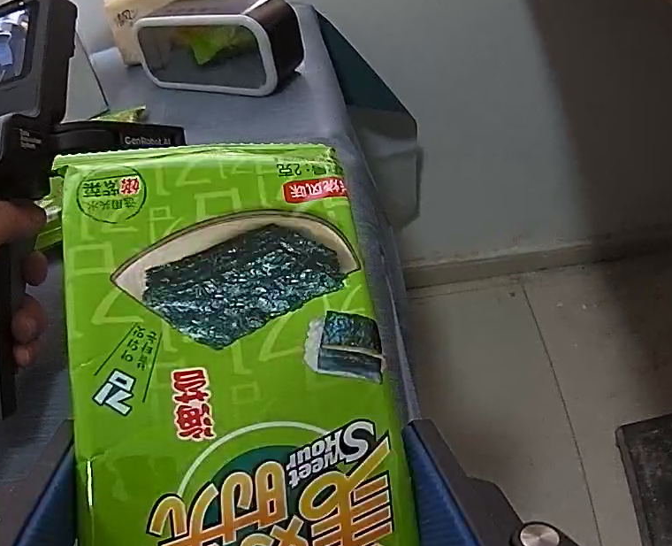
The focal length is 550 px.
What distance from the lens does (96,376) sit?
10.1 cm

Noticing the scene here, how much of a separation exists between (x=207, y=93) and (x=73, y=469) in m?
0.38

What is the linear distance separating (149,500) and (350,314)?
0.190ft

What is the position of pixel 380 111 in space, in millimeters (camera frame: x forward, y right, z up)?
(746, 68, 227)

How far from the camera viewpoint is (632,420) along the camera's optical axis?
79.2 centimetres

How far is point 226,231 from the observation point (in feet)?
0.41

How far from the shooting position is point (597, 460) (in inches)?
29.86

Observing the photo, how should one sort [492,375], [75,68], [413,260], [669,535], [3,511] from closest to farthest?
1. [3,511]
2. [75,68]
3. [669,535]
4. [492,375]
5. [413,260]

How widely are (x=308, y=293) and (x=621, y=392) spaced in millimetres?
893

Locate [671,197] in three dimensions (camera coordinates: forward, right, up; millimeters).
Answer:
(923, 671, 149)

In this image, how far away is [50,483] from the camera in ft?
0.27

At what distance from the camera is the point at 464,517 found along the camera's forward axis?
84 millimetres

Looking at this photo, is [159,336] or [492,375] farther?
[492,375]

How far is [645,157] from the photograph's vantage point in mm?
850

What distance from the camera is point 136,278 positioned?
11.3 cm

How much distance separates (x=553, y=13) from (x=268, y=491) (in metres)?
0.76

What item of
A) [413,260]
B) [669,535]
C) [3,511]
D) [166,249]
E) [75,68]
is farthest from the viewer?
[413,260]

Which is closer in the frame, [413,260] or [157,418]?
[157,418]

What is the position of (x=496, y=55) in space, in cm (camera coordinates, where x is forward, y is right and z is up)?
(70.4, 23.5, 30.3)

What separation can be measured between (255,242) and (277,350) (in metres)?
0.03

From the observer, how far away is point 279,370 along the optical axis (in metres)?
0.11

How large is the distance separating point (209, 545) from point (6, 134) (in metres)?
0.17

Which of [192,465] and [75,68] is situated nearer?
[192,465]
